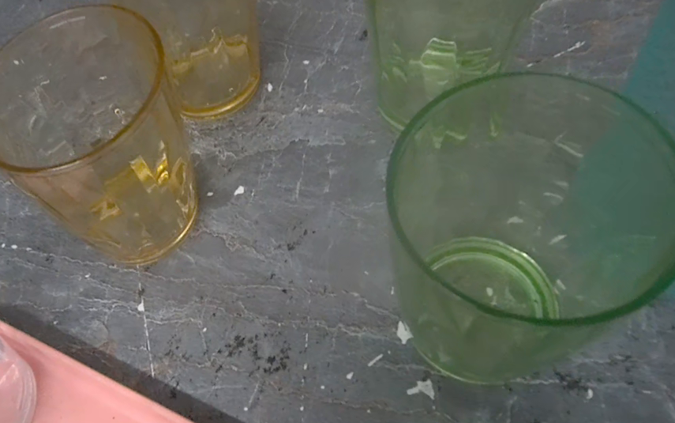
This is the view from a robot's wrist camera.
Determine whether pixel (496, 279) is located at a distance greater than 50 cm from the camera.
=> Nope.
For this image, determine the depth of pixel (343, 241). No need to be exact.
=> It's roughly 27 cm from the lens.
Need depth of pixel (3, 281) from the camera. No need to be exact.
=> Around 26 cm.
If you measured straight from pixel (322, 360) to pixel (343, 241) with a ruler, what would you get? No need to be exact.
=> My estimate is 6 cm.
